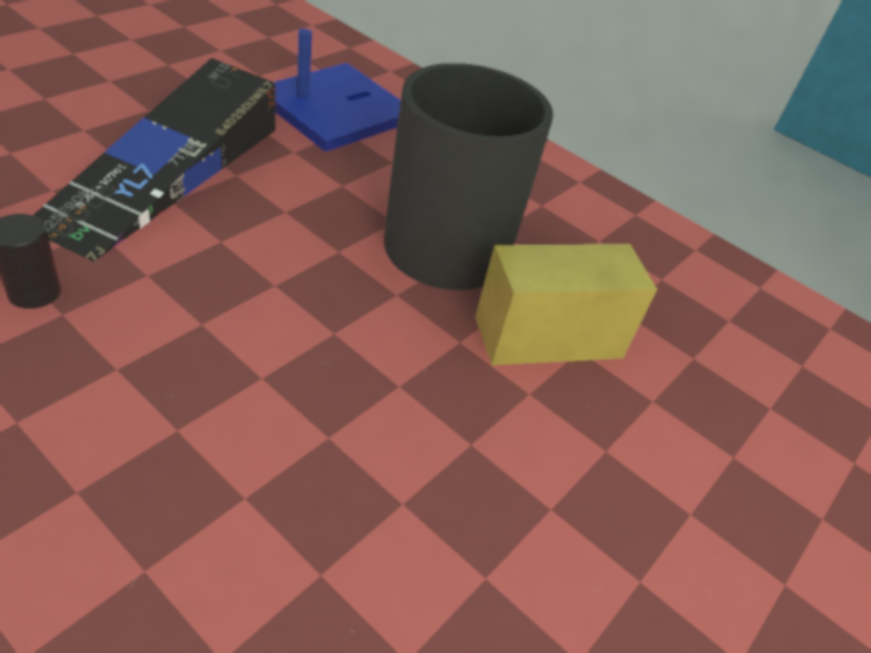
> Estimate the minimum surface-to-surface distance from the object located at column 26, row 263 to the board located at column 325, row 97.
about 19.9 centimeters
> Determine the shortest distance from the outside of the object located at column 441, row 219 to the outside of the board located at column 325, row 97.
about 8.2 centimeters
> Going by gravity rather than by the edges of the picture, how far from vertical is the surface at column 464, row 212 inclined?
about 1°
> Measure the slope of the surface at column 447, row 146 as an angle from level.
about 90°
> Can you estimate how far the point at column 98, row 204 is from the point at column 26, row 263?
about 8.3 centimeters
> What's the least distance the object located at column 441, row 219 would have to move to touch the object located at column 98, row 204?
about 11.5 centimeters
